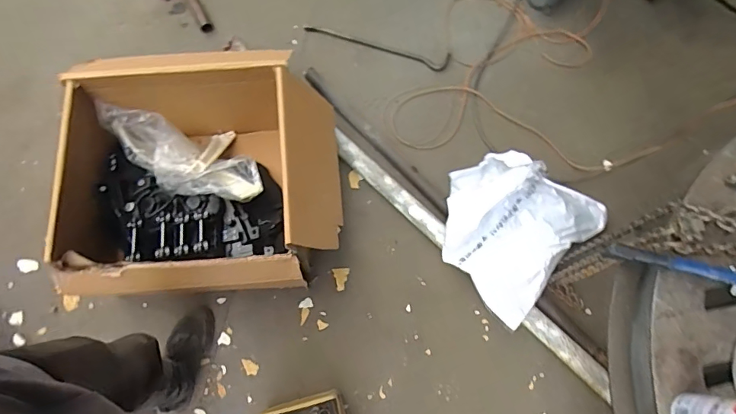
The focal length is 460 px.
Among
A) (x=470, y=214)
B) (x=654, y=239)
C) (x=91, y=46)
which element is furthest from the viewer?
(x=91, y=46)

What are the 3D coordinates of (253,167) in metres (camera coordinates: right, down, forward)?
(-0.302, -0.105, 1.208)

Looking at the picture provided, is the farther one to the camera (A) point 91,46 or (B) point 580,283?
(A) point 91,46

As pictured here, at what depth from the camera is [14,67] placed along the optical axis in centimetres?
143.5

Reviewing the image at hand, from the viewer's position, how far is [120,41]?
1500 millimetres

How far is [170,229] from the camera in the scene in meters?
1.13

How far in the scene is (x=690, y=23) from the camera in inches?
64.46

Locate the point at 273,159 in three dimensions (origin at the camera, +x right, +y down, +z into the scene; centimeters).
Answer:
(-29.4, -14.7, 142.3)

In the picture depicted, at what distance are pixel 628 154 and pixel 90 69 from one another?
144.3 centimetres

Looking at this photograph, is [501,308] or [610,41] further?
[610,41]

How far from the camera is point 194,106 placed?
1239mm

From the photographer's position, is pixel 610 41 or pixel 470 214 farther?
pixel 610 41

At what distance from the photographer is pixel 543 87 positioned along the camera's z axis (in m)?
1.54

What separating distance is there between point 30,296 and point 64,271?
0.37 meters

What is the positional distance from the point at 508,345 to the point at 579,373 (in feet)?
0.60

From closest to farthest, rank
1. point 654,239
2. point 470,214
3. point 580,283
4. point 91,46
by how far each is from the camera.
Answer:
point 654,239
point 470,214
point 580,283
point 91,46

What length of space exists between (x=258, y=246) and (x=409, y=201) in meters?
0.43

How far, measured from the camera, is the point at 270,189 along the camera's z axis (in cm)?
121.1

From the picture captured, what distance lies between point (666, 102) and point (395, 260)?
102.6 cm

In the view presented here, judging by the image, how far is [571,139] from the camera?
1.54 meters

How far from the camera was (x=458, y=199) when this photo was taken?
3.922 ft

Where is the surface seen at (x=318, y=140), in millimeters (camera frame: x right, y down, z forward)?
(-125, -167, 1154)

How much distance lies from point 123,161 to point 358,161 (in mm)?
634
